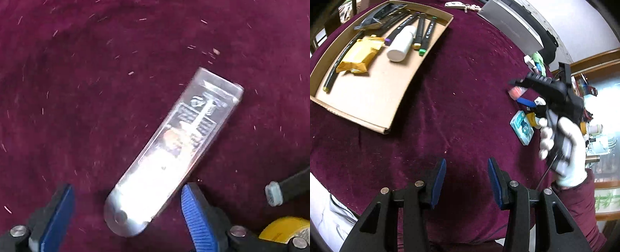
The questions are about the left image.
Input: The point at (x=78, y=105) or the yellow-lidded jar at (x=280, y=229): which one is farther away from the camera?
Output: The point at (x=78, y=105)
Input: Not the pixel distance, the real one: how far is the yellow-lidded jar at (x=280, y=229) from the point at (x=78, y=105)? (in millimetres)
Output: 145 millimetres
Input: How far is the point at (x=237, y=9) from me, looking through this camera? (in millimetres)
Output: 143 millimetres
Input: Which one is farther, camera-wise: the point at (x=119, y=68) or the point at (x=150, y=185)?
Output: The point at (x=119, y=68)
Input: Depth estimate for the point at (x=240, y=157), please. (in millimetres)
Output: 121 millimetres
Input: Depth estimate for the point at (x=284, y=20), please. (in millimetres)
Output: 135 millimetres
Input: How far into the scene is the point at (x=45, y=219), counting from the camera? (in millimetres)
Output: 75 millimetres
